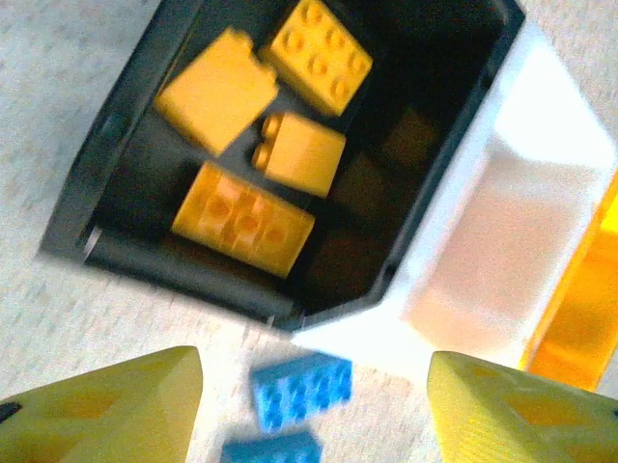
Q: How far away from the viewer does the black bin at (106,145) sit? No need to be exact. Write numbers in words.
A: Ten centimetres
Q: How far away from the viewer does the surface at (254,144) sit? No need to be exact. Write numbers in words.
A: Nineteen centimetres
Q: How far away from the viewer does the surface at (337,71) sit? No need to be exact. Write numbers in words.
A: Eighteen centimetres
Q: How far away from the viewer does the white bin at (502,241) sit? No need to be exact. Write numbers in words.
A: Twenty-five centimetres
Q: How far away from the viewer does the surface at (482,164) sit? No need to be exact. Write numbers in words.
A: Twenty-eight centimetres
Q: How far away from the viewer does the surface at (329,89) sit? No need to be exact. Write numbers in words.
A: Eighteen centimetres
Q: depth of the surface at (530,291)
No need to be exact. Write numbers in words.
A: Twenty-two centimetres
